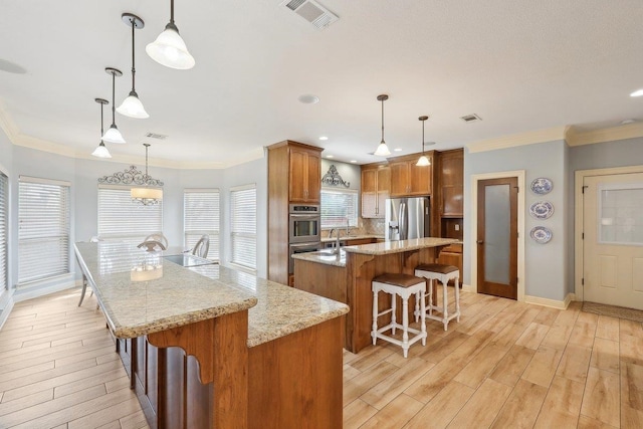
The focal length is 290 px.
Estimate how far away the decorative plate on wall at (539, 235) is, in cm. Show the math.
Opposite edges: (529, 235), (552, 235)
Physical span ~ 34.7 cm
Apparent span = 552 - 529 = 23 px
Depth = focal length * physical span / apparent span = 290 * 34.7 / 23 = 437.5 cm
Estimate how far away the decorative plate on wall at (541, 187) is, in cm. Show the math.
Opposite edges: (530, 186), (553, 186)
Physical span ~ 34.7 cm
Apparent span = 553 - 530 = 23 px
Depth = focal length * physical span / apparent span = 290 * 34.7 / 23 = 437.5 cm
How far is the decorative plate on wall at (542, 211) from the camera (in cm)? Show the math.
Opposite edges: (529, 209), (554, 209)
Physical span ~ 37.5 cm
Apparent span = 554 - 529 = 25 px
Depth = focal length * physical span / apparent span = 290 * 37.5 / 25 = 435.0 cm
